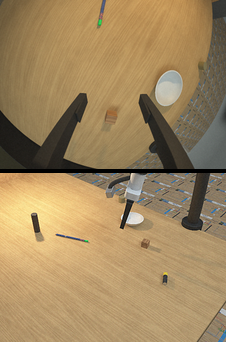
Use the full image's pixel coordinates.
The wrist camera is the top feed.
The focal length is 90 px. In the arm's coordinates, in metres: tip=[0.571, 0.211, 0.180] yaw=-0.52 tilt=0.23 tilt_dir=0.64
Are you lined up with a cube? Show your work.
Cube: at (110, 117)
Going straight down, the gripper lands at: (109, 81)
Gap right in the picture ≈ 0.002 m
Gap up in the picture ≈ -0.080 m
Picture right, in the arm's axes = (cos(yaw), sin(yaw)) = (cos(-0.52), sin(-0.52)) = (0.868, -0.497)
Picture up, in the arm's axes = (-sin(yaw), cos(yaw)) = (0.497, 0.868)
Move = gap right × picture right + gap up × picture up = 0.002 × (0.868, -0.497) + (-0.080) × (0.497, 0.868) = (-0.038, -0.070) m
New position = tip + move = (0.571, 0.211) + (-0.038, -0.070) = (0.533, 0.141) m
Length of the move = √((-0.038)² + (-0.070)²) = 0.080 m
Lined up (within 0.02 m)? 0.080 ≥ 0.02, so no
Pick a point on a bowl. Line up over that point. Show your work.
Bowl: at (168, 87)
Going straight down, the gripper lands at: (109, 81)
Gap right in the picture ≈ 0.168 m
Gap up in the picture ≈ -0.018 m
Picture right, in the arm's axes = (cos(yaw), sin(yaw)) = (cos(-0.52), sin(-0.52)) = (0.868, -0.497)
Picture up, in the arm's axes = (-sin(yaw), cos(yaw)) = (0.497, 0.868)
Move = gap right × picture right + gap up × picture up = 0.168 × (0.868, -0.497) + (-0.018) × (0.497, 0.868) = (0.137, -0.099) m
New position = tip + move = (0.571, 0.211) + (0.137, -0.099) = (0.708, 0.112) m
Length of the move = √(0.137² + (-0.099)²) = 0.169 m
Lined up already (within 0.02 m)? 0.169 ≥ 0.02, so no
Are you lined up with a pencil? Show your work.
Pencil: at (101, 13)
Going straight down, the gripper lands at: (109, 81)
Gap right in the picture ≈ -0.020 m
Gap up in the picture ≈ 0.165 m
Picture right, in the arm's axes = (cos(yaw), sin(yaw)) = (cos(-0.52), sin(-0.52)) = (0.868, -0.497)
Picture up, in the arm's axes = (-sin(yaw), cos(yaw)) = (0.497, 0.868)
Move = gap right × picture right + gap up × picture up = -0.020 × (0.868, -0.497) + 0.165 × (0.497, 0.868) = (0.065, 0.153) m
New position = tip + move = (0.571, 0.211) + (0.065, 0.153) = (0.636, 0.364) m
Length of the move = √(0.065² + 0.153²) = 0.166 m
Lined up (within 0.02 m)? 0.166 ≥ 0.02, so no
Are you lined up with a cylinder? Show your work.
Cylinder: at (202, 66)
Going straight down, the gripper lands at: (109, 81)
Gap right in the picture ≈ 0.319 m
Gap up in the picture ≈ 0.063 m
Picture right, in the arm's axes = (cos(yaw), sin(yaw)) = (cos(-0.52), sin(-0.52)) = (0.868, -0.497)
Picture up, in the arm's axes = (-sin(yaw), cos(yaw)) = (0.497, 0.868)
Move = gap right × picture right + gap up × picture up = 0.319 × (0.868, -0.497) + 0.063 × (0.497, 0.868) = (0.308, -0.104) m
New position = tip + move = (0.571, 0.211) + (0.308, -0.104) = (0.879, 0.107) m
Length of the move = √(0.308² + (-0.104)²) = 0.325 m
Lined up (within 0.02 m)? 0.325 ≥ 0.02, so no
